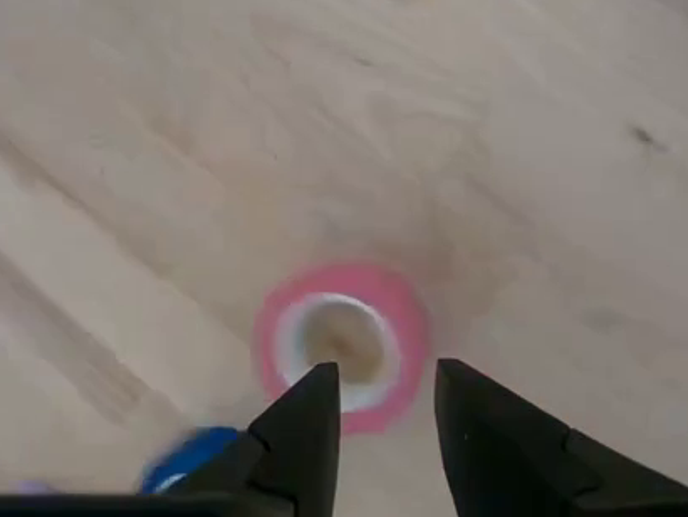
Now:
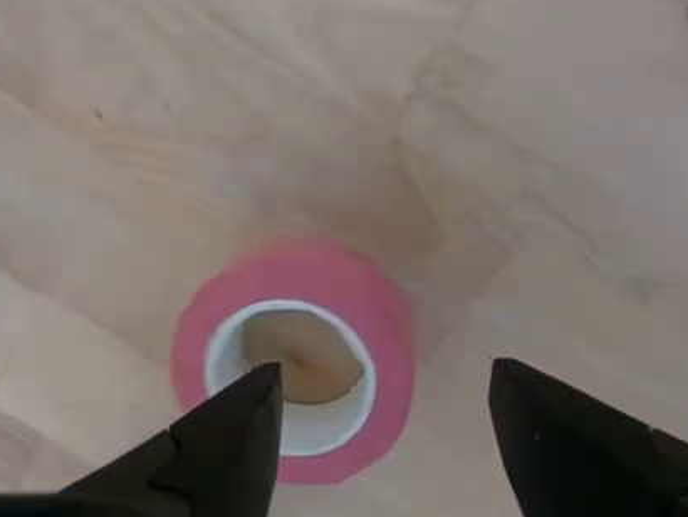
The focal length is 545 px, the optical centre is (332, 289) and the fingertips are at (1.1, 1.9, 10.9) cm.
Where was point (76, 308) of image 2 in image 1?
[191, 292]
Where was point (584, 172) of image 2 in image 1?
[563, 232]
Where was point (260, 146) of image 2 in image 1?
[337, 194]
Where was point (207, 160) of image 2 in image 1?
[299, 199]
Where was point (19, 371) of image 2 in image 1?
[141, 335]
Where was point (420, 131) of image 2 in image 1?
[449, 193]
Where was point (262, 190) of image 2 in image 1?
[335, 224]
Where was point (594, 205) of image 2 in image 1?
[570, 256]
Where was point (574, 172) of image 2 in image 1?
[556, 231]
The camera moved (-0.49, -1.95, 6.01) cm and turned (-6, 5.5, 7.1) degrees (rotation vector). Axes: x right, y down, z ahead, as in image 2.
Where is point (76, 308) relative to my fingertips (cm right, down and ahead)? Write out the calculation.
Same point in image 1: (191, 292)
Lens distortion: small
Without the rotation = (191, 292) rotated by (6, -5.5, -7.1) degrees = (131, 255)
Parallax in x = 131 - 76 = 55 px
Pixels from centre = 131 - 332 = -201 px
Depth = (focal length * move right - pixels from centre * move ahead) / parallax = (545 * (-0.49) - (-201) * 6.01) / 55 = (-267.05 - (-1208.01)) / 55 = 940.96 / 55 = 17.1 cm
Right of the camera = (x - centre x) * depth / focal length = (76 - 332) * 17.1 / 545 = -8.0 cm
Down from the camera = (y - centre y) * depth / focal length = (308 - 289) * 17.1 / 545 = 0.6 cm
Offset = (right, down, depth) - fingertips = (-8.0, 0.6, 17.1) - (1.1, 1.9, 10.9) = (-9.1, -1.3, 6.2) cm
Between the fingers? no
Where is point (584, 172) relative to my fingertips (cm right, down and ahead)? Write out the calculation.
Same point in image 1: (563, 232)
Lens distortion: small
Without the rotation = (563, 232) rotated by (6, -5.5, -7.1) degrees = (495, 152)
Parallax in x = 495 - 584 = -89 px
Pixels from centre = 495 - 332 = 163 px
Depth = (focal length * move right - pixels from centre * move ahead) / parallax = (545 * (-0.49) - 163 * 6.01) / (-89) = (-267.05 - 979.63) / (-89) = -1246.68 / (-89) = 14.0 cm
Right of the camera = (x - centre x) * depth / focal length = (584 - 332) * 14.0 / 545 = 6.5 cm
Down from the camera = (y - centre y) * depth / focal length = (172 - 289) * 14.0 / 545 = -3.0 cm
Offset = (right, down, depth) - fingertips = (6.5, -3.0, 14.0) - (1.1, 1.9, 10.9) = (5.4, -4.9, 3.1) cm
Between the fingers? no
